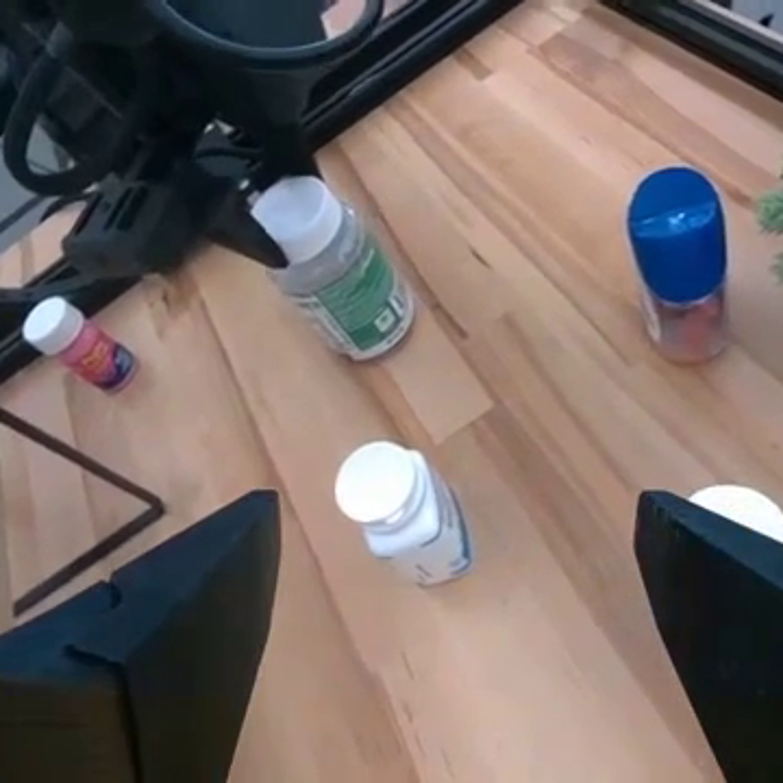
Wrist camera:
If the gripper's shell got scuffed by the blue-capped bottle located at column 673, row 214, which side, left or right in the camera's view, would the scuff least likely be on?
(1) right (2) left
(2) left
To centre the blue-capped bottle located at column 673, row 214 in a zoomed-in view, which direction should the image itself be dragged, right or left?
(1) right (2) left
(2) left
